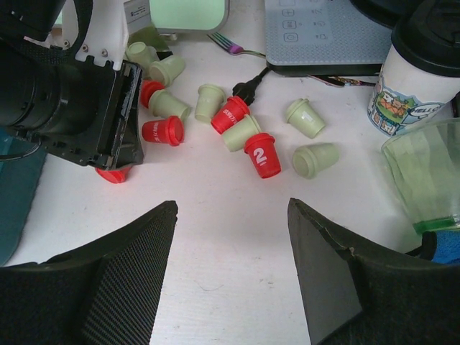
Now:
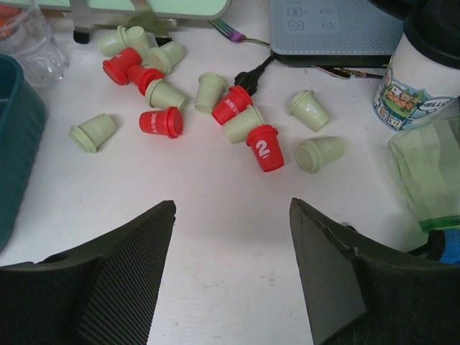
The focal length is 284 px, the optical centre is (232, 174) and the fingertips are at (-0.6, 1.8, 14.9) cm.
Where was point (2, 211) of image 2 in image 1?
[11, 219]
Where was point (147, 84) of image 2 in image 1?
[150, 95]
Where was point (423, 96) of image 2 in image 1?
[413, 102]
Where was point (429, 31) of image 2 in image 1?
[414, 42]
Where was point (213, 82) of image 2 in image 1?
[211, 93]
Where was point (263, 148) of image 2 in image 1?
[261, 156]
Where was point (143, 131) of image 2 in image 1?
[146, 140]
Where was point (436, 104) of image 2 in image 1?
[427, 110]
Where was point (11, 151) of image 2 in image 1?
[19, 162]
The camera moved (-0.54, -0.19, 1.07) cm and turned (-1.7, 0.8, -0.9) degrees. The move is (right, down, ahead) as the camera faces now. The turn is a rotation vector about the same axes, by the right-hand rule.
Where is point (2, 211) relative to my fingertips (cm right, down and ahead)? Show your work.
Match in image 1: (11, 219)
Lens distortion: small
Without the rotation = (11, 219) rotated by (1.7, -0.8, 0.9) degrees = (5, 207)
Parallax in y = 207 − 211 = -4 px, too small to triangulate
Depth ≈ 27.0 cm
Right of the camera ≈ -22.2 cm
Down from the camera ≈ 3.6 cm
Offset = (right, down, depth) − fingertips = (-22.2, 3.6, 27.0) − (-0.6, 1.8, 14.9) = (-21.6, 1.8, 12.1) cm
Between the fingers? no
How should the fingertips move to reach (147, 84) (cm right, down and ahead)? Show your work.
Match in image 1: (150, 95)
Lens distortion: small
Without the rotation = (150, 95) rotated by (1.7, -0.8, 0.9) degrees = (146, 84)
Parallax in x = 146 − 147 = -1 px, too small to triangulate
Depth ≈ 34.0 cm
Right of the camera = (x − centre x) × depth / focal length = (147 − 232) × 34.0 / 284 = -10.2 cm
Down from the camera = (y − centre y) × depth / focal length = (84 − 174) × 34.0 / 284 = -10.8 cm
Offset = (right, down, depth) − fingertips = (-10.2, -10.8, 34.0) − (-0.6, 1.8, 14.9) = (-9.6, -12.6, 19.1) cm
Between the fingers? no
